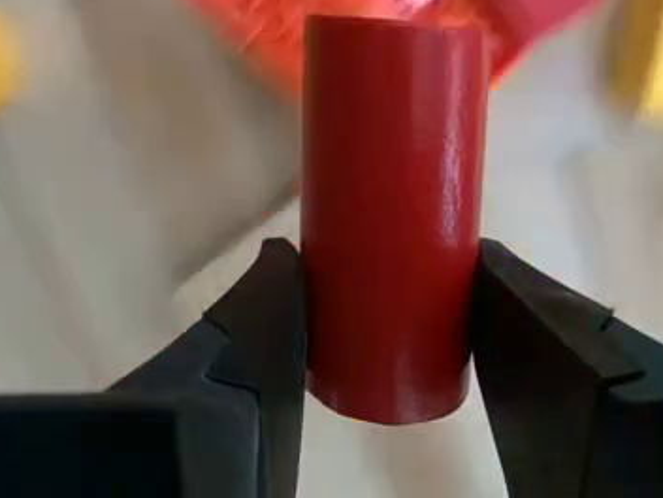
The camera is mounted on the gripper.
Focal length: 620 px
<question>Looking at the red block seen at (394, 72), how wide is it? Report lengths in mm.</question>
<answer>Around 28 mm, I'd say.</answer>
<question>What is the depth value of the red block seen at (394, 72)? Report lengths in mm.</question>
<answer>Maybe 89 mm.</answer>
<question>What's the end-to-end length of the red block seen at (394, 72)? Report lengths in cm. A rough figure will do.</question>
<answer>It's about 6 cm long.</answer>
